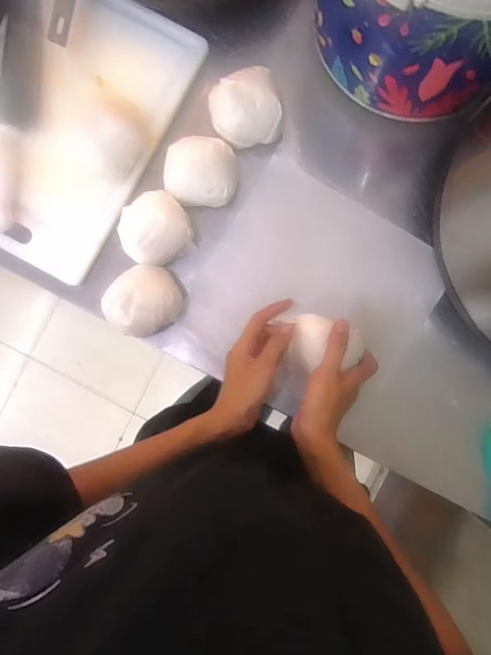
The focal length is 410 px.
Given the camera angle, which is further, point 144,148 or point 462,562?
point 462,562

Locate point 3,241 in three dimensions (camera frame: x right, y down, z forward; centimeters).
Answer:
(-29.2, -10.4, 49.7)

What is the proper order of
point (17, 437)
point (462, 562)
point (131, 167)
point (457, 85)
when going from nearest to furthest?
point (457, 85)
point (131, 167)
point (17, 437)
point (462, 562)

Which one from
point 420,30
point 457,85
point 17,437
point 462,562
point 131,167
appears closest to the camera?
point 420,30

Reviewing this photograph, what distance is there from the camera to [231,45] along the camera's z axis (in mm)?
520

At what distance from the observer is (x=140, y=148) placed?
0.50 m

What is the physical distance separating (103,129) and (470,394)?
534mm

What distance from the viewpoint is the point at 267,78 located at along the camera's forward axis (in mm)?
466

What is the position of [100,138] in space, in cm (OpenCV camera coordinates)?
(-16.5, -21.6, 46.7)

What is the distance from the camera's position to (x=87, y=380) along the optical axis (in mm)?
1294

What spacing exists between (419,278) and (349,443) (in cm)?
22.1

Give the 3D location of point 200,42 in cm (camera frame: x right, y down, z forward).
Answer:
(-5.5, -35.0, 50.2)

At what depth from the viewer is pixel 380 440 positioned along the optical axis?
51.6cm

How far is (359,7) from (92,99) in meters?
0.29

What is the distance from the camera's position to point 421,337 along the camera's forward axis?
0.51m

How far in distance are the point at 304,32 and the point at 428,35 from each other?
21.8cm

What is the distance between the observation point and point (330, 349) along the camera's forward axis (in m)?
0.42

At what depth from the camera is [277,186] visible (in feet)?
1.66

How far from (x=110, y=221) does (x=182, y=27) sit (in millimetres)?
253

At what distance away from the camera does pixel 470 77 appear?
15.39 inches

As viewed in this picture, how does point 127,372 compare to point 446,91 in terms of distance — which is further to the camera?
point 127,372

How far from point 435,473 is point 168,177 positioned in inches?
18.86
